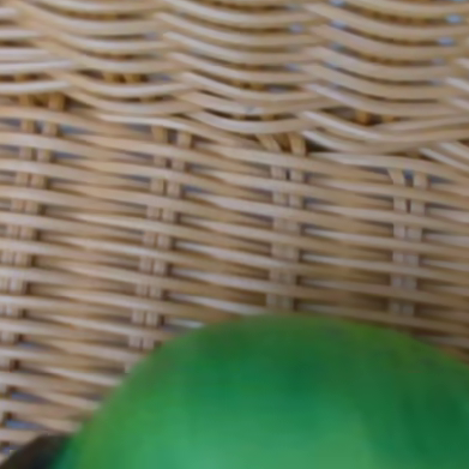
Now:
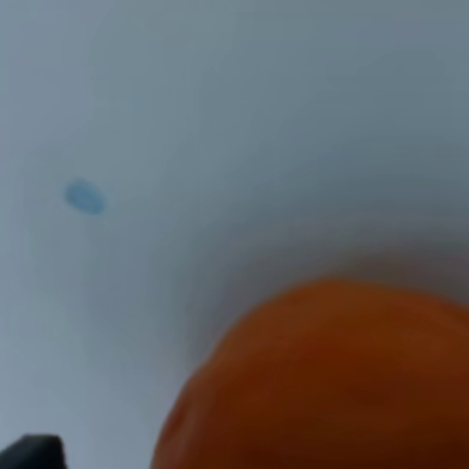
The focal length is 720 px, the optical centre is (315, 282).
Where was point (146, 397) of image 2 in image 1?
out of view
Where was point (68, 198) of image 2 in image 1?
out of view
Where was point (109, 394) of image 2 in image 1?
out of view
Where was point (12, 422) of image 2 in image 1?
out of view
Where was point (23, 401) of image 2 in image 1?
out of view
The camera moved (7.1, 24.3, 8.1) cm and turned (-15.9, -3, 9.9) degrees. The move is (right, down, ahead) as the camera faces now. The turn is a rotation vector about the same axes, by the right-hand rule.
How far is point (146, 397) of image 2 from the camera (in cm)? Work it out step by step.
Same point in image 1: out of view, so can't triangulate
Depth by eye: about 16.0 cm
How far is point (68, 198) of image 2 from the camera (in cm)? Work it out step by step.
Same point in image 1: out of view, so can't triangulate
Depth by eye: about 15.1 cm
